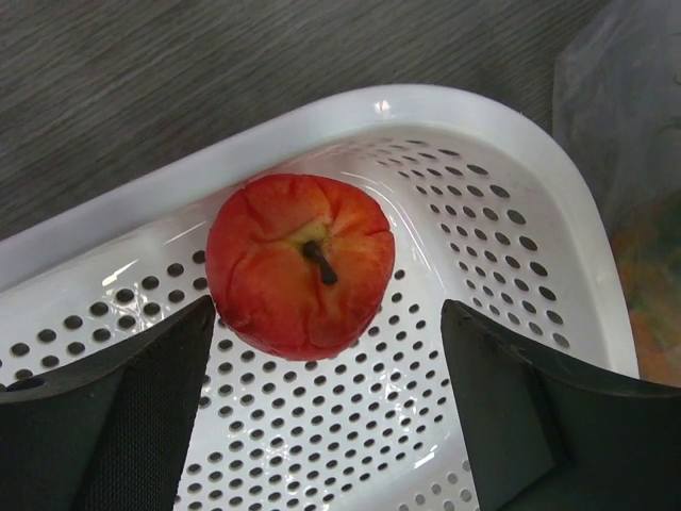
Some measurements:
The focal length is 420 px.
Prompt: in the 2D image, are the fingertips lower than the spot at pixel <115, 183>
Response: yes

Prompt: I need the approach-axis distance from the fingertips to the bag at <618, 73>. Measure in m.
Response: 0.110 m

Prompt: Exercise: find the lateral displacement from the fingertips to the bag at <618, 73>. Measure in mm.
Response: right by 136 mm

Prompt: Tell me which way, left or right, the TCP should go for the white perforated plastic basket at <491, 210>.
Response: right

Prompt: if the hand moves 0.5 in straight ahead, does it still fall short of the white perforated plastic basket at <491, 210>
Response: yes

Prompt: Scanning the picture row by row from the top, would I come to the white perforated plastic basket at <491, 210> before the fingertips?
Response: yes

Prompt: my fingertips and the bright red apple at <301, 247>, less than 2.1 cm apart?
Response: no

